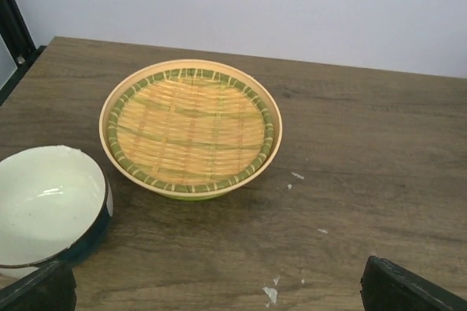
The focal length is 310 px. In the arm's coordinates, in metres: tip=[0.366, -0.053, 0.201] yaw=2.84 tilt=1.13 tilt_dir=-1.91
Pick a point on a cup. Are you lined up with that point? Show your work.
Cup: pixel (33, 204)
Going straight down, the gripper lands: below the image
Offset right in the image ~ -0.166 m
Offset up in the image ~ 0.129 m
Image right, in the arm's axes = (cos(yaw), sin(yaw)) = (cos(2.84), sin(2.84)) = (-0.955, 0.297)
Image up, in the arm's axes = (-sin(yaw), cos(yaw)) = (-0.297, -0.955)
Move = offset right * image right + offset up * image up = -0.166 * (-0.955, 0.297) + 0.129 * (-0.297, -0.955) = (0.120, -0.172) m
Goal = tip + move = (0.366, -0.053) + (0.120, -0.172) = (0.486, -0.225) m
Length of the move = sqrt(0.120**2 + (-0.172)**2) = 0.210 m
Lined up (within 0.02 m)? 0.210 >= 0.02, so no
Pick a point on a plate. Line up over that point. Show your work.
Plate: pixel (190, 128)
Going straight down, the gripper lands: below the image
Offset right in the image ~ -0.018 m
Offset up in the image ~ 0.224 m
Image right, in the arm's axes = (cos(yaw), sin(yaw)) = (cos(2.84), sin(2.84)) = (-0.955, 0.297)
Image up, in the arm's axes = (-sin(yaw), cos(yaw)) = (-0.297, -0.955)
Move = offset right * image right + offset up * image up = -0.018 * (-0.955, 0.297) + 0.224 * (-0.297, -0.955) = (-0.049, -0.219) m
Goal = tip + move = (0.366, -0.053) + (-0.049, -0.219) = (0.317, -0.272) m
Length of the move = sqrt((-0.049)**2 + (-0.219)**2) = 0.224 m
Lined up before the move (within 0.02 m)? 0.224 >= 0.02, so no
